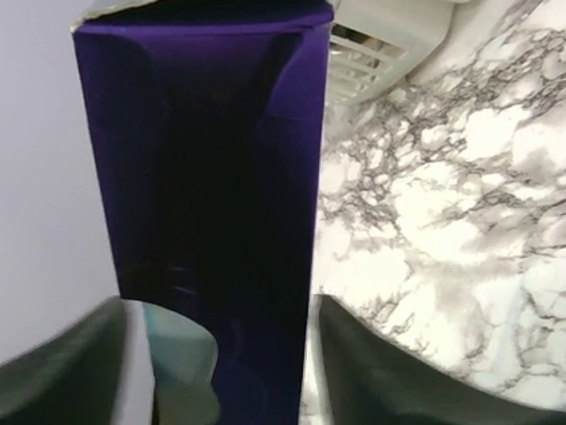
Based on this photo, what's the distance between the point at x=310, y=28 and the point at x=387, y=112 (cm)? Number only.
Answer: 48.4
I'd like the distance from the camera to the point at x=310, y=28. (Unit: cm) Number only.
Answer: 8.3
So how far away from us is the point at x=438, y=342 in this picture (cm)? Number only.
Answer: 37.0
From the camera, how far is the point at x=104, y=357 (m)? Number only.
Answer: 0.116
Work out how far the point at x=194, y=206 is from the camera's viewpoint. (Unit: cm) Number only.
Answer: 9.8
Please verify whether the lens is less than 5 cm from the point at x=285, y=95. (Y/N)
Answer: N
